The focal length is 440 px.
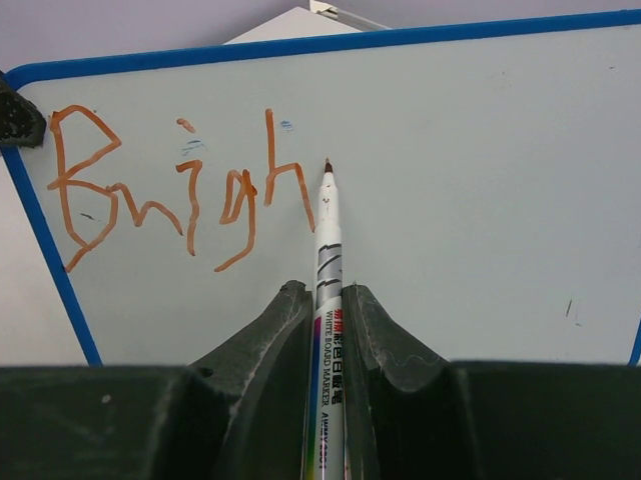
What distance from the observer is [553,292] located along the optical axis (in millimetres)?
219

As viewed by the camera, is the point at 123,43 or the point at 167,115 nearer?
the point at 167,115

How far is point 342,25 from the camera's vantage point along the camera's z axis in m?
0.618

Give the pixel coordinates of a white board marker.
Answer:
[327,260]

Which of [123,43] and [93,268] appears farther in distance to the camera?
[123,43]

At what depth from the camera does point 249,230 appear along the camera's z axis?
18.9cm

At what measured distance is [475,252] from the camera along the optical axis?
0.678 ft

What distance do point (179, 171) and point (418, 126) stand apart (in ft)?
0.324

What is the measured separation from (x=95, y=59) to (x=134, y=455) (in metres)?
0.162

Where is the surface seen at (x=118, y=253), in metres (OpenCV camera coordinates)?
(-0.085, 0.006, 0.185)

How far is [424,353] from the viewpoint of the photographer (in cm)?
8.4

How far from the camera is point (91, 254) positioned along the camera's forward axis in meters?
0.184

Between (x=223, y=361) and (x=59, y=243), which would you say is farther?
(x=59, y=243)

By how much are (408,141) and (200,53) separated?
0.288 feet

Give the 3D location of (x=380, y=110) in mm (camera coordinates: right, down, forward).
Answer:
(24, -53, 176)

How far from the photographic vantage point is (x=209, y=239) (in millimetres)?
188

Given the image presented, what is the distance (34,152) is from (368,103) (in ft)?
0.418

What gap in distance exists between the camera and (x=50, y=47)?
456 millimetres
